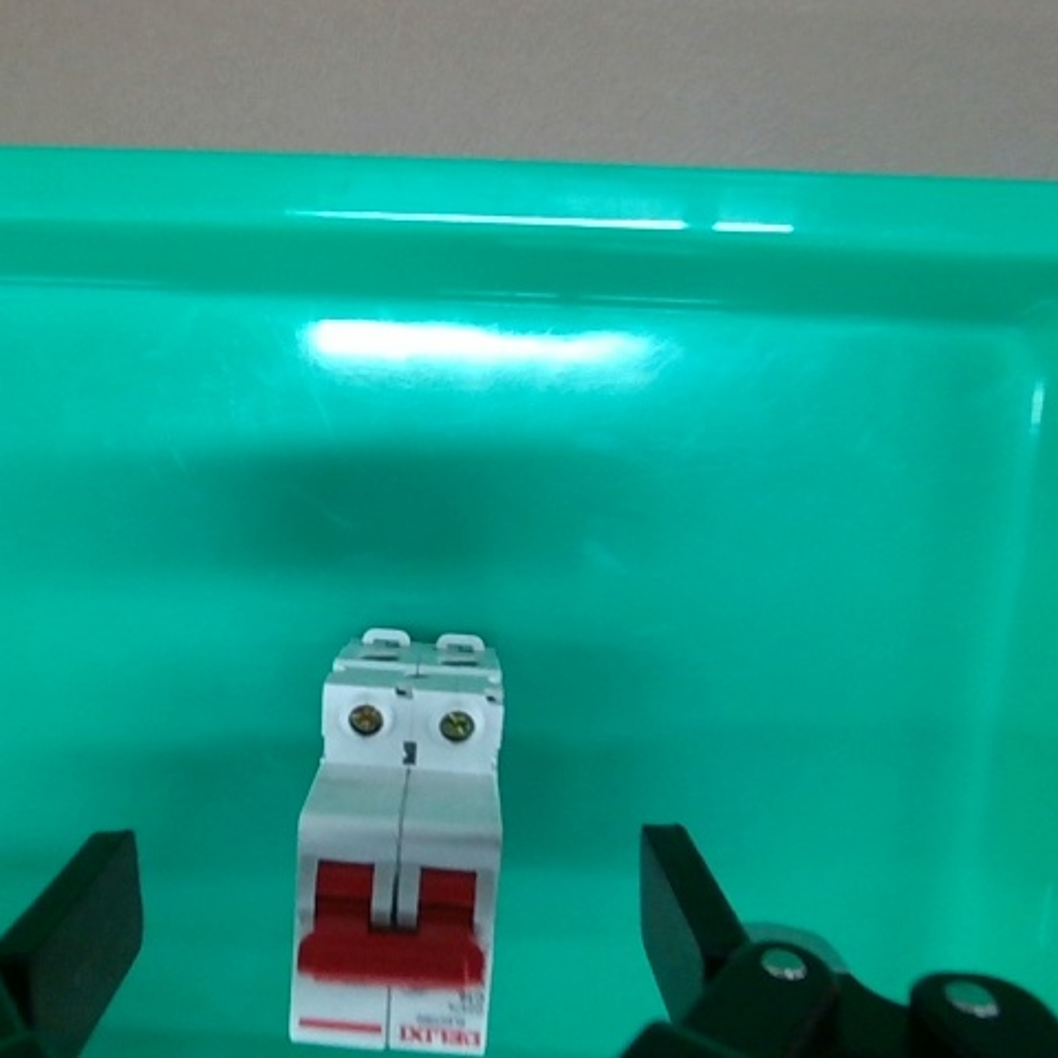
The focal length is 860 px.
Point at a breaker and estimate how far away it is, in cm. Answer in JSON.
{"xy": [408, 774], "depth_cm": 16.7}
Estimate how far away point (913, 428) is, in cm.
19.8
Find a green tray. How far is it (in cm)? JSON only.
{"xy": [792, 574], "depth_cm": 20.4}
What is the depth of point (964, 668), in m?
0.206
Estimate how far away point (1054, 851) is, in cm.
19.2
